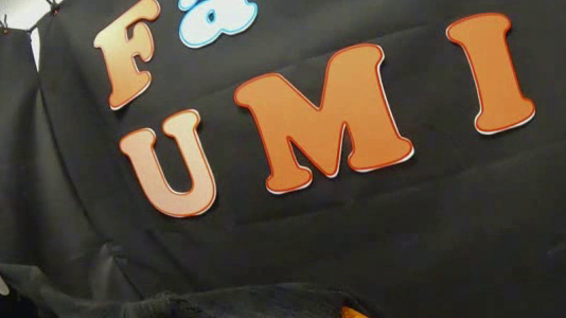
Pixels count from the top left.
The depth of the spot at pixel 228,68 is 34 inches.
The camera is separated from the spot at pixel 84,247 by 40 inches.
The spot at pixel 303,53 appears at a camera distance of 31 inches.
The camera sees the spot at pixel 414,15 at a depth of 28 inches.
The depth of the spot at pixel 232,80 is 34 inches.
